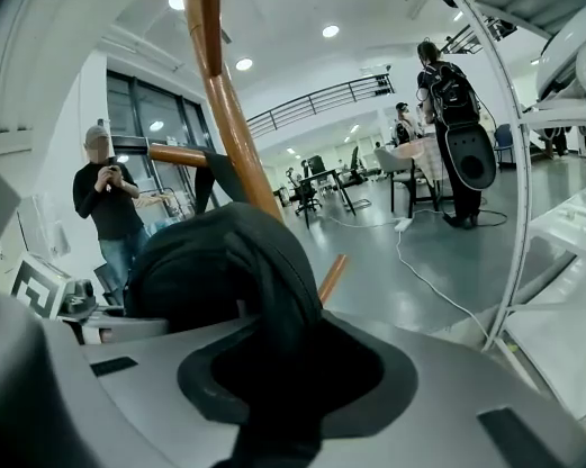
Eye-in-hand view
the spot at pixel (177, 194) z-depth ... 10.1 feet
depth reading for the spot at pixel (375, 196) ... 9.6 feet
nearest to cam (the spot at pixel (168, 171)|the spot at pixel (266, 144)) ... the spot at pixel (168, 171)
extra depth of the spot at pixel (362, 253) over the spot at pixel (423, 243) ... 1.0 feet
